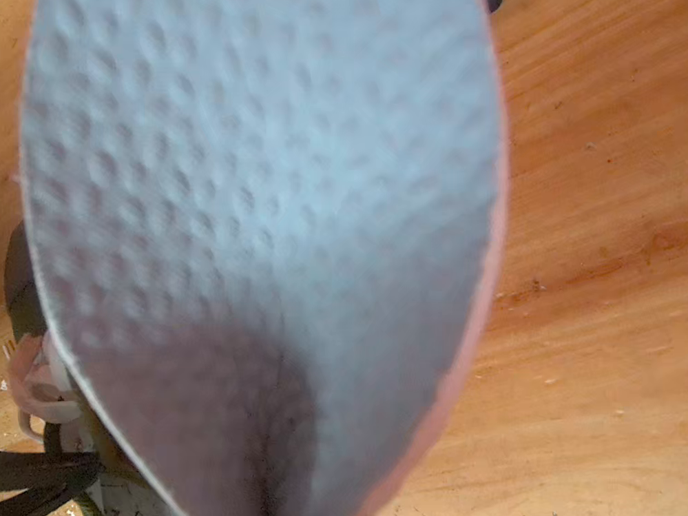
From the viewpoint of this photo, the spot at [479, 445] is 20.3 centimeters away.
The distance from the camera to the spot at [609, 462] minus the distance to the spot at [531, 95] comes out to -3.2 centimeters.
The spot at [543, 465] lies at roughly 19.7 centimeters from the camera.
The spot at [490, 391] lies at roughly 20.6 centimeters from the camera.
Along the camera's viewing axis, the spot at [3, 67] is 32.4 centimeters out.
